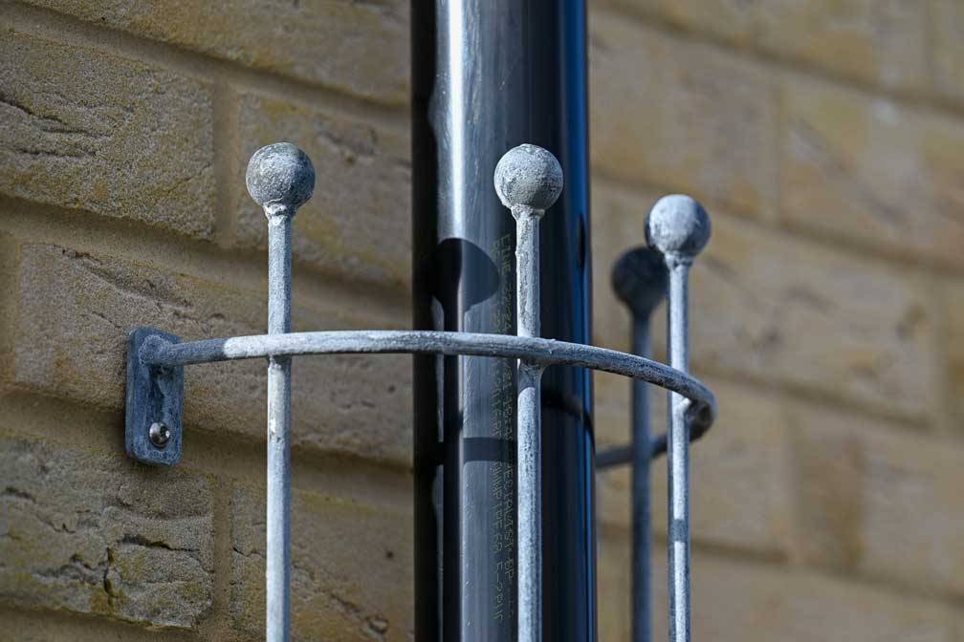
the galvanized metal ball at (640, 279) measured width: 1.0in
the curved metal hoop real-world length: 7.4in
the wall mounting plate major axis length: 1.9in
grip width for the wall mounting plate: 0.8in
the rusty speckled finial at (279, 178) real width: 0.9in
